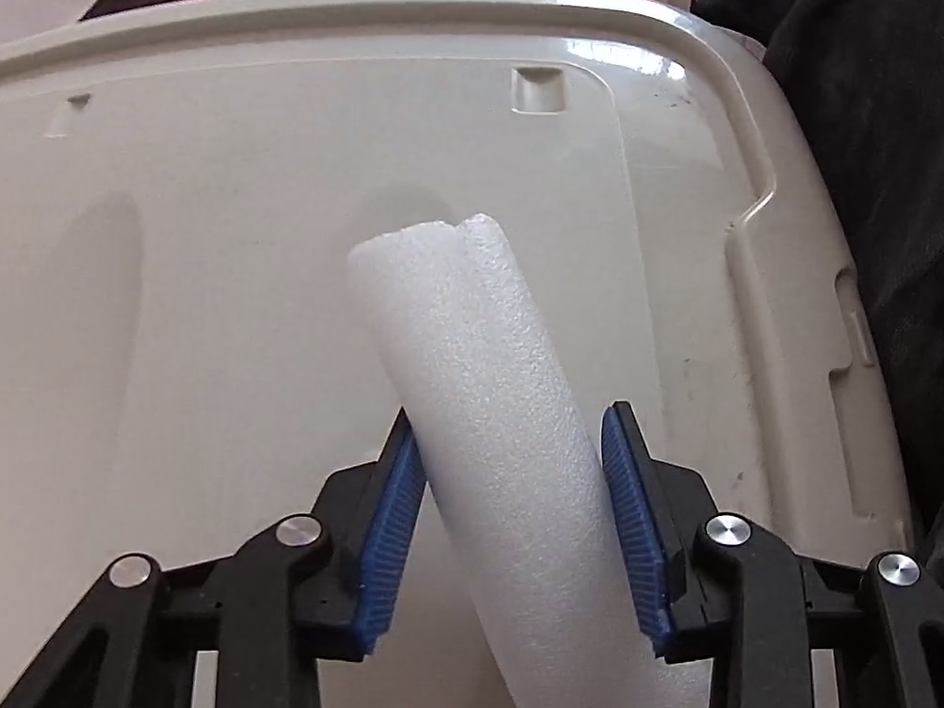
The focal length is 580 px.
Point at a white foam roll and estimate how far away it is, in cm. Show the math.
Position in the image: (445, 303)
Opposite edges: (443, 522), (597, 450)
Apparent size = √((597 - 443)² + (522 - 450)²) = 170 px
Actual size ≈ 3.4 cm
Distance from the camera = focal length × actual size / apparent size = 580 × 3.4 / 170 = 11.6 cm
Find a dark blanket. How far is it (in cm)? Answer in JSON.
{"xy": [936, 6], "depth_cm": 13.3}
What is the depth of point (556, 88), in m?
0.222
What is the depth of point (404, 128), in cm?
20.8
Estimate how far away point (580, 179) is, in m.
0.198
